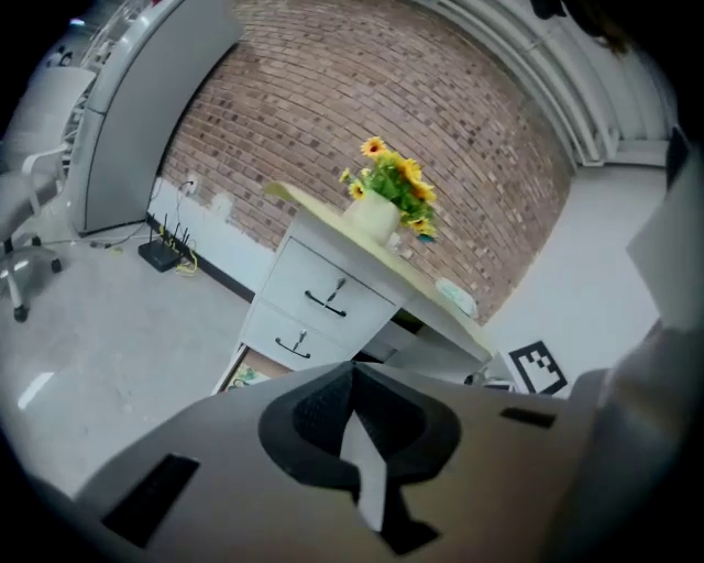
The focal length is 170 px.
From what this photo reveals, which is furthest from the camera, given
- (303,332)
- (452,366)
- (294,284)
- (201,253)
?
(201,253)

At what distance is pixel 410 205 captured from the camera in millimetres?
281

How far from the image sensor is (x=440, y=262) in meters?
0.93

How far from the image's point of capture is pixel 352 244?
1.144 feet

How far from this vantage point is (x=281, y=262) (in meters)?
0.36

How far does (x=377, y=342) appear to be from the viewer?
105.5 cm

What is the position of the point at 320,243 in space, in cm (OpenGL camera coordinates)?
(-6.4, 8.0, -34.7)

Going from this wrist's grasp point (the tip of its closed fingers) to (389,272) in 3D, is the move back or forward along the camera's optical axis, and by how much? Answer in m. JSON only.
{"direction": "forward", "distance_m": 0.262}

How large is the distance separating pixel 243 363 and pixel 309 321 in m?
0.37

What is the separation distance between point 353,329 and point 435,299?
219mm

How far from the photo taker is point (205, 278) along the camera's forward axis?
0.83 meters

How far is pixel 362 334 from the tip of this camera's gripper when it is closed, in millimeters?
337

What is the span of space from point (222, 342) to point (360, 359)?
0.86m

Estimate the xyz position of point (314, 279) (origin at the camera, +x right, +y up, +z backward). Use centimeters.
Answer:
(-8.3, 0.3, -37.5)

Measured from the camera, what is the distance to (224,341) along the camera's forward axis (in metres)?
0.64

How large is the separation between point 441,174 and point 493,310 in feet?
3.59

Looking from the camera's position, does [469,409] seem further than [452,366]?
No

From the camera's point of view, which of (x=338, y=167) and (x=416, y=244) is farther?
(x=416, y=244)

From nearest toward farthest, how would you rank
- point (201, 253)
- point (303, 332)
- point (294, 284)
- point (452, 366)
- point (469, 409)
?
point (469, 409)
point (294, 284)
point (303, 332)
point (452, 366)
point (201, 253)

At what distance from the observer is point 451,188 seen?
77.0cm

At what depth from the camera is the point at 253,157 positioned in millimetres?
697

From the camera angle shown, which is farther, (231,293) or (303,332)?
(231,293)

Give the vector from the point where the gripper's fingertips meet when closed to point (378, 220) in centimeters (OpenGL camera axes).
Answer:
(4.3, 16.3, -17.9)

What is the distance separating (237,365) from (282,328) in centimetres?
29.4

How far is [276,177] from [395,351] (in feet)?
4.16

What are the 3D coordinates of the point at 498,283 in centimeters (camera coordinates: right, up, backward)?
(109.3, -1.6, -98.9)

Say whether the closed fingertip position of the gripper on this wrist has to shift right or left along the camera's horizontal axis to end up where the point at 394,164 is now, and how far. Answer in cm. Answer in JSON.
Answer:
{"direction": "right", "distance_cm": 6.8}
